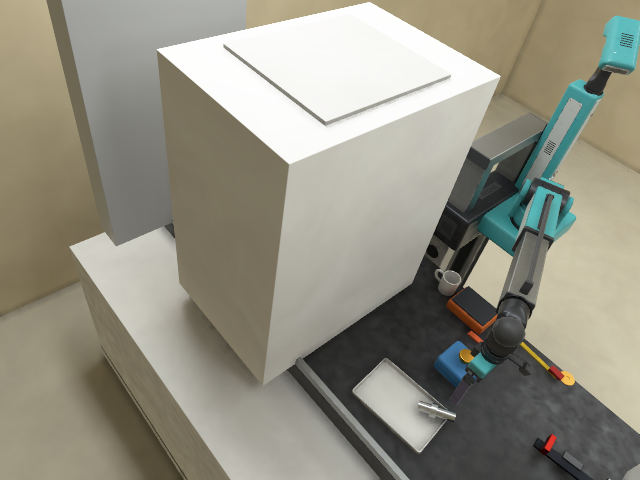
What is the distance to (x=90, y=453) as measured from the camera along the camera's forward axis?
86.90 inches

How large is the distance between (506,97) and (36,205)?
430.1 centimetres

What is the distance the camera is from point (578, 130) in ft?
6.07

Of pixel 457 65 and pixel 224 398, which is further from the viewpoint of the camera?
pixel 224 398

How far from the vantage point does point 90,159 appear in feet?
5.43

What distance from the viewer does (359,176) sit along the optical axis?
116.7 centimetres

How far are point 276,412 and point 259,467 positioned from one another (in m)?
0.18

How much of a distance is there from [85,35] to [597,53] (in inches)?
167.33

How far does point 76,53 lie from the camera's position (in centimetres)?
135.2

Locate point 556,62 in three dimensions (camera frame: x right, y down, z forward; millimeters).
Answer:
(2109, -1583, 4514)

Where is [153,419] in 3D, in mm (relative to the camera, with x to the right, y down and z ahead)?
(-704, 759, 2140)

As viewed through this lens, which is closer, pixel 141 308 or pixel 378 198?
pixel 378 198

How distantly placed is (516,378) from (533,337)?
1.38 metres

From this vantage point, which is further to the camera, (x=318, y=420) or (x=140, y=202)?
(x=140, y=202)

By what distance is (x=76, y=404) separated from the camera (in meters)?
2.35

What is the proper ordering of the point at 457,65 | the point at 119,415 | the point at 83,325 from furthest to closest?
the point at 83,325 > the point at 119,415 > the point at 457,65

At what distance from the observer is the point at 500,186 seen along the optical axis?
2.11m

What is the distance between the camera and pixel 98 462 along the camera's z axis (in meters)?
2.19

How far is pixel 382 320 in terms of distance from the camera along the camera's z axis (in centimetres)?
182.7

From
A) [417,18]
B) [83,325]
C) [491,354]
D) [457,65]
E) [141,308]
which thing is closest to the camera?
[491,354]

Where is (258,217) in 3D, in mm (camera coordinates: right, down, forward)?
(-139, -51, 1142)

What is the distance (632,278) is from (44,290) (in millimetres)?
3672

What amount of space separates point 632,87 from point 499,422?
3.69 m
